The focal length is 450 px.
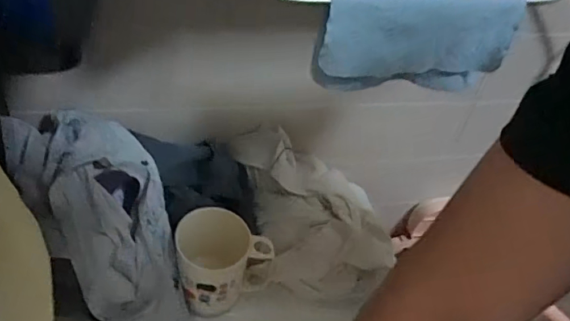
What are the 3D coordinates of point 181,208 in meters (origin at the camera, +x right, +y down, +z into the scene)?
(-0.124, 0.058, 0.540)

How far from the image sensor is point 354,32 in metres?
0.36

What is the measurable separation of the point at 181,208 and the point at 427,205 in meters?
0.39

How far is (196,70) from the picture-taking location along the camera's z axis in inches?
19.67

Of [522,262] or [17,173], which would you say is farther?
[17,173]

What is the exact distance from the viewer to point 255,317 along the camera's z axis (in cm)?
56.3

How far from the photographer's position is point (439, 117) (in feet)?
2.09

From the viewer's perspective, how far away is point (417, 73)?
0.41 metres

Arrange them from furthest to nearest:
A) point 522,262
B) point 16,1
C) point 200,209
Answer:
1. point 200,209
2. point 16,1
3. point 522,262

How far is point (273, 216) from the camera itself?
55.8cm

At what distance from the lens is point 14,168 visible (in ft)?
1.43

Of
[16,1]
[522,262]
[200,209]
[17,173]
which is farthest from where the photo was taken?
[200,209]

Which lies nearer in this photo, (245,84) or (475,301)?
(475,301)

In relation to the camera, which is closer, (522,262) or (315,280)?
(522,262)

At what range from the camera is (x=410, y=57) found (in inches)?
15.43

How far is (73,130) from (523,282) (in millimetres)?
423

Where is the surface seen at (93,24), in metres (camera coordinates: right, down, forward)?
(-0.187, -0.133, 0.417)

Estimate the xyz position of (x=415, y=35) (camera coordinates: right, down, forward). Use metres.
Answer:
(0.104, -0.102, 0.379)

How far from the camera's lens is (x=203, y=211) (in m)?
0.52

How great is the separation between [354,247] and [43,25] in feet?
1.36

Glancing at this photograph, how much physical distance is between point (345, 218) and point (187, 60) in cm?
26.7

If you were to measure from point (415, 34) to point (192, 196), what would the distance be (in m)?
0.31

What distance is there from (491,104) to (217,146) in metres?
0.36
